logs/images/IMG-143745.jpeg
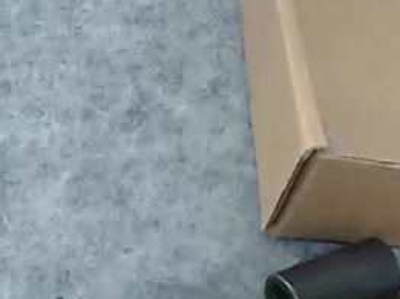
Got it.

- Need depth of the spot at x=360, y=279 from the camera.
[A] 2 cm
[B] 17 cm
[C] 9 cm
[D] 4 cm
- [B]
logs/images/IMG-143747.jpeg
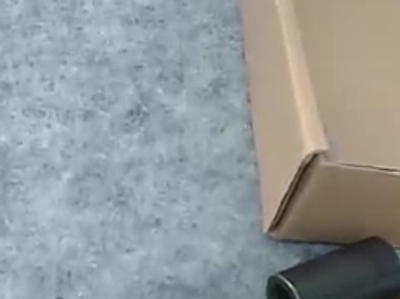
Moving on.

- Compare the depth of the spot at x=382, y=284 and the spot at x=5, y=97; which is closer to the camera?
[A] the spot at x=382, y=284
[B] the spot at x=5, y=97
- [A]
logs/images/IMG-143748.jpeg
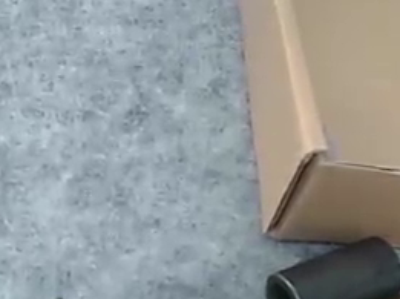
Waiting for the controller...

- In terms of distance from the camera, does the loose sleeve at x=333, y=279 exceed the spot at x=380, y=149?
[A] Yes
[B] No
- [B]
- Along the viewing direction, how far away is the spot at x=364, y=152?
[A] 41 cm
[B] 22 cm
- [B]
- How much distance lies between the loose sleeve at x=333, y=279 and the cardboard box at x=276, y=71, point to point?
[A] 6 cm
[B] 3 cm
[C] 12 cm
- [A]
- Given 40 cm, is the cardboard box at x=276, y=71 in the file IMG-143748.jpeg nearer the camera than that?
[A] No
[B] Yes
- [B]
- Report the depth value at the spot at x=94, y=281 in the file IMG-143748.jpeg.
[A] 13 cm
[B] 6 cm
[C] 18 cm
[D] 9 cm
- [C]
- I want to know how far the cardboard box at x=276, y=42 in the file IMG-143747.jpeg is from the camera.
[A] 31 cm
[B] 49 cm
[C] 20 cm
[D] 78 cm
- [C]
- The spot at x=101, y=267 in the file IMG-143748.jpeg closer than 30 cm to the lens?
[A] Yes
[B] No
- [A]
